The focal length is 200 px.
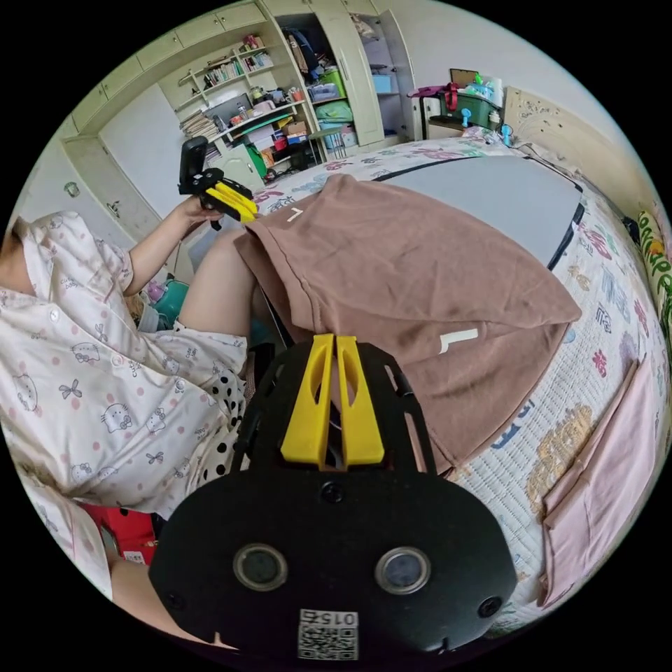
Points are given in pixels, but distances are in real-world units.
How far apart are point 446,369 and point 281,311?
267mm

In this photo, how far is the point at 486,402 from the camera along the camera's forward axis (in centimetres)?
19.9

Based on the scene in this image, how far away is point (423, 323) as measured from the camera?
253mm

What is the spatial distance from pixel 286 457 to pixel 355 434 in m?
0.025

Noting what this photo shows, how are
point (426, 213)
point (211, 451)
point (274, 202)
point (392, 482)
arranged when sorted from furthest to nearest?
point (274, 202), point (426, 213), point (211, 451), point (392, 482)

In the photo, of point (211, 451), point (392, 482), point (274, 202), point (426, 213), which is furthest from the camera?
point (274, 202)

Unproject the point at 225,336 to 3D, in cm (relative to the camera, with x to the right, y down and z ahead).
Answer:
(-27.2, -1.8, 46.3)

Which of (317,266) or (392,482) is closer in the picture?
(392,482)

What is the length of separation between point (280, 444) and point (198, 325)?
1.658 ft

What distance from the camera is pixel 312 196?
50.2 centimetres

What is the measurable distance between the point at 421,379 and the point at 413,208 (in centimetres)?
38.5

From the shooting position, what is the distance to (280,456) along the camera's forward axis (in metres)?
0.062

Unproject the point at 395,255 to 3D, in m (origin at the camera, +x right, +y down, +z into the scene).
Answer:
(0.110, -0.154, 0.319)

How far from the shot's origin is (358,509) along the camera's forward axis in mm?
41

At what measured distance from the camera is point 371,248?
1.097 ft

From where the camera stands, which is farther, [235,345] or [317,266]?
[235,345]

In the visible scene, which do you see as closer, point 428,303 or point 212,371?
point 428,303

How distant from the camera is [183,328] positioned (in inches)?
17.02

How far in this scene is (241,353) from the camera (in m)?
0.471

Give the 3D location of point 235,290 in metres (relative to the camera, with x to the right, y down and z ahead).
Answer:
(-0.262, -0.141, 0.488)

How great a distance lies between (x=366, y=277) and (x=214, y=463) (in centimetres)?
38.7

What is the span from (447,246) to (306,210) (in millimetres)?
355

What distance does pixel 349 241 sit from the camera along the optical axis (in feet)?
1.151
